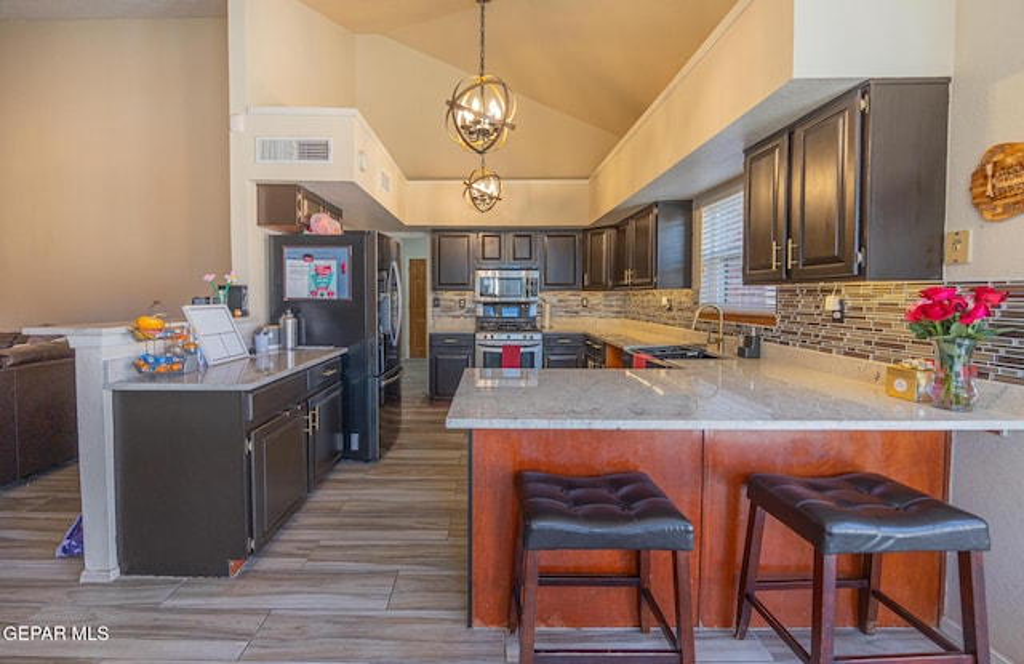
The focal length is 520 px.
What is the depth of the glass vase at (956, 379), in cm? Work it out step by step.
Edge pixels: (953, 337), (953, 411)
True size ≈ 23.8 cm
Size in the image = 411 - 337 = 74 px
Distance = focal length * true size / size in the image = 520 * 23.8 / 74 = 167.2 cm
